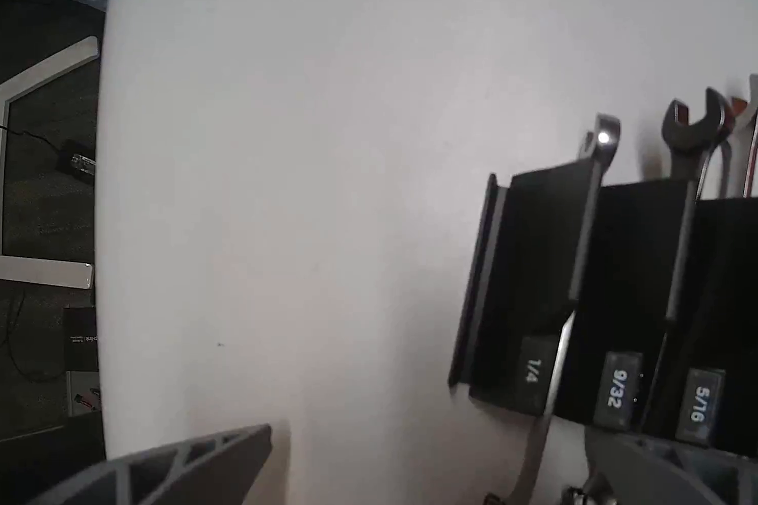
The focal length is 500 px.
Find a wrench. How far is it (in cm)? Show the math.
Location: (689, 143)
Endpoints: (663, 121), (715, 147)
Size in the image = sqrt((715 - 663)^2 + (147 - 121)^2) = 58 px
Real size: about 1.5 cm
Distance = focal length * real size / size in the image = 500 * 1.5 / 58 = 12.9 cm
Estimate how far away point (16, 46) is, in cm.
115.8
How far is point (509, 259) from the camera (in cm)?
11.9
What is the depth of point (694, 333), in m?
0.102
